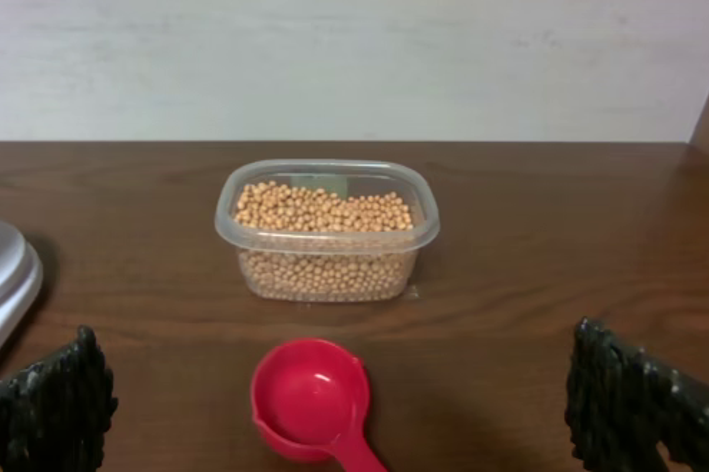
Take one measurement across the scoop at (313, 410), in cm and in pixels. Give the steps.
Actual span ≈ 6.0 cm
Edge pixels: (255, 421), (368, 400)
Apparent span = √((368 − 255)² + (421 − 400)²) = 115 px
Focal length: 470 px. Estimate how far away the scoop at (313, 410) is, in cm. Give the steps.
Distance from the camera = focal length × actual span / apparent span = 470 × 6.0 / 115 = 24.5 cm
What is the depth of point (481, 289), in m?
0.37
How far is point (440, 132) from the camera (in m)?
0.62
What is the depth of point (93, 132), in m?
0.59
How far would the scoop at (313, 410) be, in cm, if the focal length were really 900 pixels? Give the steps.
Distance from the camera = focal length × actual span / apparent span = 900 × 6.0 / 115 = 47.0 cm
